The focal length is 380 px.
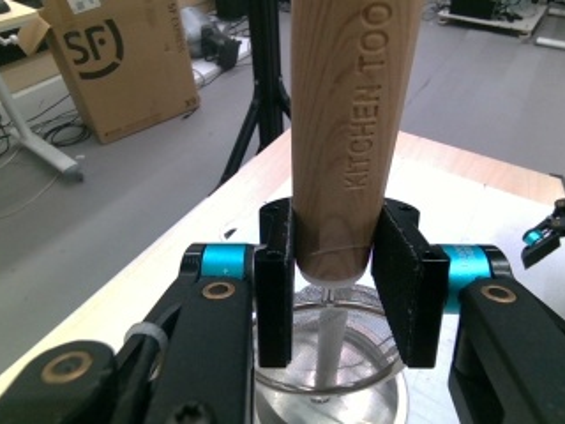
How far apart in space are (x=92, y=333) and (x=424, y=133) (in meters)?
1.79

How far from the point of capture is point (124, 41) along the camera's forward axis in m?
1.63

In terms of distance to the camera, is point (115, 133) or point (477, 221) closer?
point (477, 221)

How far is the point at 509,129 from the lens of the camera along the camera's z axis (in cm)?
187.8

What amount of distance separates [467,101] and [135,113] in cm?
176.5

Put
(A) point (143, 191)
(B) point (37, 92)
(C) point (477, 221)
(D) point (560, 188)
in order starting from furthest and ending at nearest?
(B) point (37, 92), (A) point (143, 191), (D) point (560, 188), (C) point (477, 221)

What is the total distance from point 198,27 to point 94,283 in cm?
180.7

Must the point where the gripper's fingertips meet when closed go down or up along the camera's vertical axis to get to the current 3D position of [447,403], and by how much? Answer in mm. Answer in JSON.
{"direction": "down", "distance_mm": 167}

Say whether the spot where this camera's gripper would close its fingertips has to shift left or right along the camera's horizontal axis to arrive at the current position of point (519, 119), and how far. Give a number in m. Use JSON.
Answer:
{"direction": "right", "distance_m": 1.238}

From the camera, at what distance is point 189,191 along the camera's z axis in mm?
1537

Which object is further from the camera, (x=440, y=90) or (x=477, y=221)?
(x=440, y=90)

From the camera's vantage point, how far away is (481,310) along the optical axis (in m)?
0.06

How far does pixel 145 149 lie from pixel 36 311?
0.85m

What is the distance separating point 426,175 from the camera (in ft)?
1.90

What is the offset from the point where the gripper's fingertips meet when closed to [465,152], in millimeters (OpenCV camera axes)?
(303, -109, 538)

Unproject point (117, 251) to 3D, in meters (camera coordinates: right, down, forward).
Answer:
(-0.555, 0.134, 1.308)

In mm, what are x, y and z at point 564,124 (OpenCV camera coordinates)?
(1459, -453, 1906)

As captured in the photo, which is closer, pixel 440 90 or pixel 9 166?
pixel 9 166

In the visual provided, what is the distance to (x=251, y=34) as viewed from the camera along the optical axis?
119.8 cm

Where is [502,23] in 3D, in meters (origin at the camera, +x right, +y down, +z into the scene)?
(1.741, -1.489, 2.930)

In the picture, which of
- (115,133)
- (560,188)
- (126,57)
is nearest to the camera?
(560,188)

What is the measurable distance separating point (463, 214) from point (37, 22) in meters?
1.57

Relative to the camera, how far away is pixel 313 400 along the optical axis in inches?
13.20

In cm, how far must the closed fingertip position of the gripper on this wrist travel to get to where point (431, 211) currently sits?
45.1

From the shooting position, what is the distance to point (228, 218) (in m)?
0.54

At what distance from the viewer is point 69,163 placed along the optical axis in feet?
5.09

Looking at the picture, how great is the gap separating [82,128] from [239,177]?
161.7 centimetres
